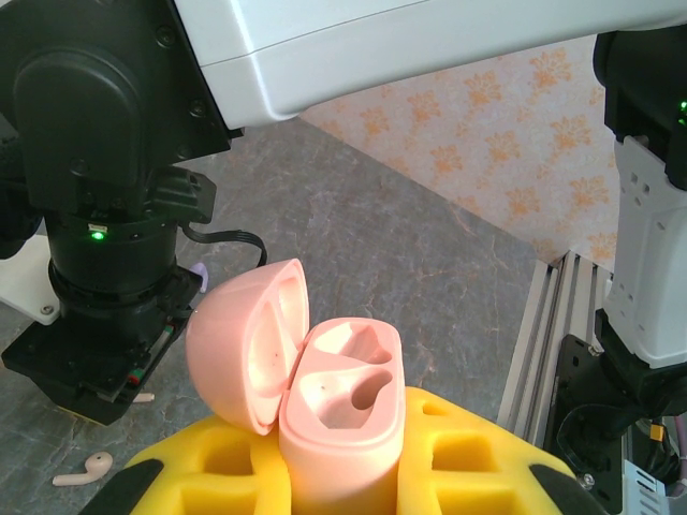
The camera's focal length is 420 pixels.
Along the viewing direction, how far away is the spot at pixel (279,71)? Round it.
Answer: 14 centimeters
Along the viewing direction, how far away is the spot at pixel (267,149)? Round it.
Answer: 63 centimeters
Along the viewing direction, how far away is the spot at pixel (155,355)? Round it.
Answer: 25 centimeters
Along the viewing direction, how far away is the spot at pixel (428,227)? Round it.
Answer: 61 centimeters
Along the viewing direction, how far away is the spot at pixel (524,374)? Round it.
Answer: 46 centimeters
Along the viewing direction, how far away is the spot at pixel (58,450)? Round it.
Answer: 28 centimeters
